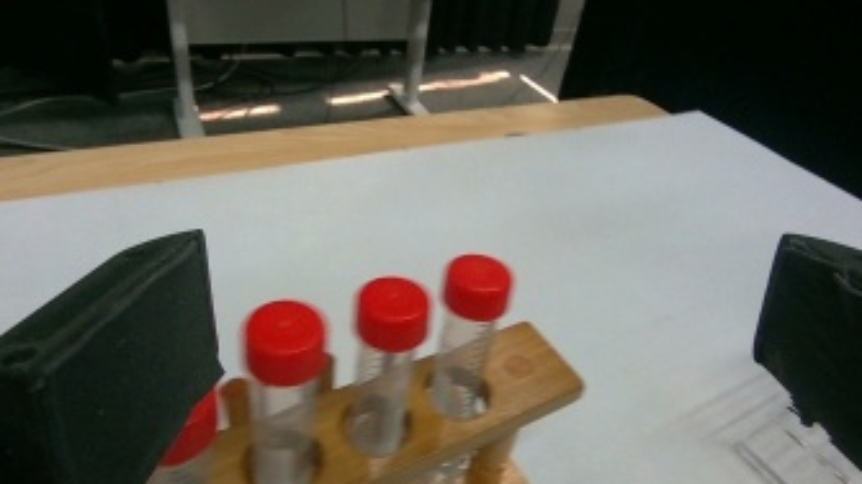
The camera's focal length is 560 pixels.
Operator: how wide the red cap at (392, 299) is (mm)?
Robot: about 18 mm
Operator: Which is nearer in depth, the rack at (533, 382) or the red cap at (392, 299)?
Robot: the red cap
Operator: distance from the red cap at (392, 299) to the rack at (533, 382) (mm)?
Robot: about 74 mm
